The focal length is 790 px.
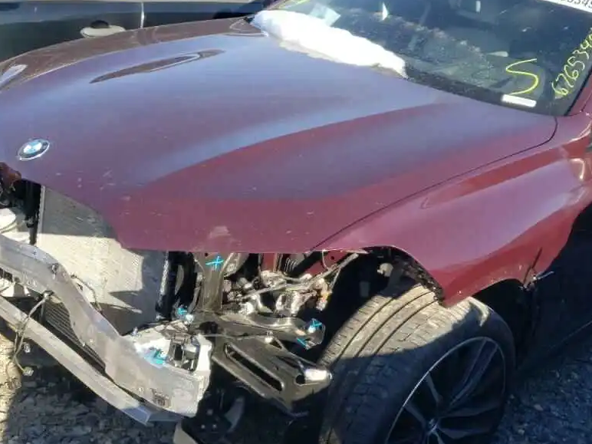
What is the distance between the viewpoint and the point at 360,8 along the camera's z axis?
364 cm

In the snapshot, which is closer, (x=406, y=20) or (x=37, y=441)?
(x=37, y=441)

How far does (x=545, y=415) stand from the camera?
3499mm

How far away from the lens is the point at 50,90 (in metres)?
2.89

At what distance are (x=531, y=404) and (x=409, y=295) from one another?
54.2 inches

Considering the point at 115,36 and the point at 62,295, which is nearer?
the point at 62,295

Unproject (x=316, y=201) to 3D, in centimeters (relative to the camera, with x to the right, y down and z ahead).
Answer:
(6, -6, 222)

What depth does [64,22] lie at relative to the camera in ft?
13.8

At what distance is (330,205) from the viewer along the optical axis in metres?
2.22

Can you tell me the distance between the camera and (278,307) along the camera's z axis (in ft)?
7.69

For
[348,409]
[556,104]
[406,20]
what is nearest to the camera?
[348,409]

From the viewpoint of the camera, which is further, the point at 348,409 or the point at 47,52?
the point at 47,52

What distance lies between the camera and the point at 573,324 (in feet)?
10.6

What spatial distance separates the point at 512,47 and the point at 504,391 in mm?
1387

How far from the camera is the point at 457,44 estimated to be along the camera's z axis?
10.8 feet

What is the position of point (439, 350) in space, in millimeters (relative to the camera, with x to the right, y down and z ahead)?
(445, 399, 2455)

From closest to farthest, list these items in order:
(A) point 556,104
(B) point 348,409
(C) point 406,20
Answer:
(B) point 348,409 → (A) point 556,104 → (C) point 406,20

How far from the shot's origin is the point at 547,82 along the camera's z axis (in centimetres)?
303

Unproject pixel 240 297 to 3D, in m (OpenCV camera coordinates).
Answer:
(-0.16, 0.22, 2.36)

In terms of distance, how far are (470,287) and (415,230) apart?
0.99 feet

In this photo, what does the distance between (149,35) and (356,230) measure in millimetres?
1892

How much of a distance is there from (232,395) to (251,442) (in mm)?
148

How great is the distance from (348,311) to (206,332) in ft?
1.93
